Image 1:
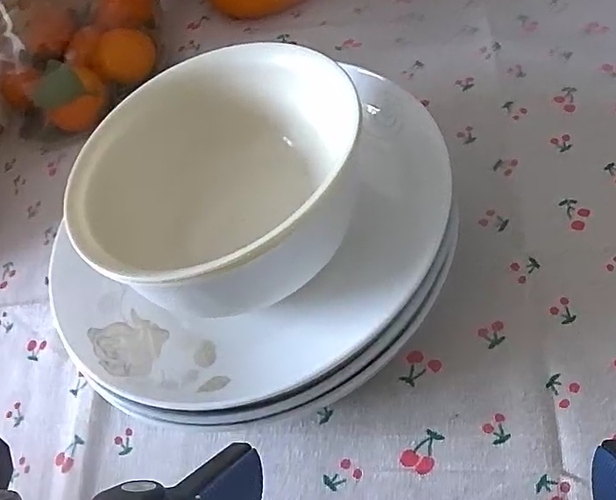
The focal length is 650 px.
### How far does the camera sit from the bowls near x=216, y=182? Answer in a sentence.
Seen from the camera, the bowls near x=216, y=182 lie at a depth of 269 millimetres.

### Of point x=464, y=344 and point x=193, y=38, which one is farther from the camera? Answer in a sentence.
In this photo, of point x=193, y=38 and point x=464, y=344, the more distant one is point x=193, y=38.

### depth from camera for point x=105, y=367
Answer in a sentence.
Measured from the camera, point x=105, y=367 is 238 millimetres away.

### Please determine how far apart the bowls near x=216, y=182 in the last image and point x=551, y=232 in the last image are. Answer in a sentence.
Measured in 3D, the distance from the bowls near x=216, y=182 in the last image to point x=551, y=232 in the last image is 143 millimetres.

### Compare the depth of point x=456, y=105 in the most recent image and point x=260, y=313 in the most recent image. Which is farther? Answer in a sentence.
Out of point x=456, y=105 in the most recent image and point x=260, y=313 in the most recent image, the one further from the camera is point x=456, y=105 in the most recent image.

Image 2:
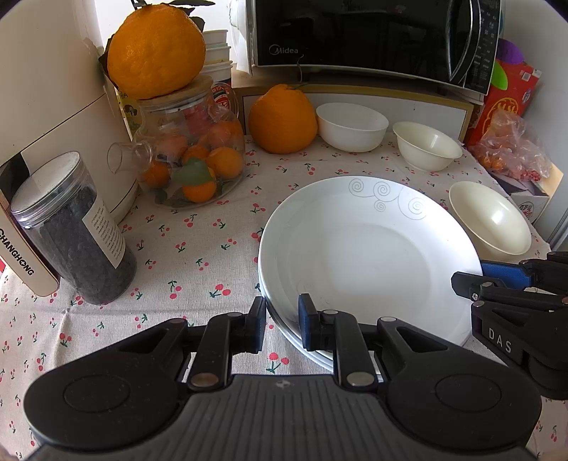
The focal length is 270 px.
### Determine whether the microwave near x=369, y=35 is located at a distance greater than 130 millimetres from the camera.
yep

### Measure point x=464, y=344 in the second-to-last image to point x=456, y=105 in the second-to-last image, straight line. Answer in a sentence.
The straight-line distance between point x=464, y=344 in the second-to-last image and point x=456, y=105 in the second-to-last image is 143 millimetres.

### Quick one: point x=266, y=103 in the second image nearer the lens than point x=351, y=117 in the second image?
yep

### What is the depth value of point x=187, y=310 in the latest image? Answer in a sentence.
The image puts point x=187, y=310 in the latest image at a depth of 193 millimetres.

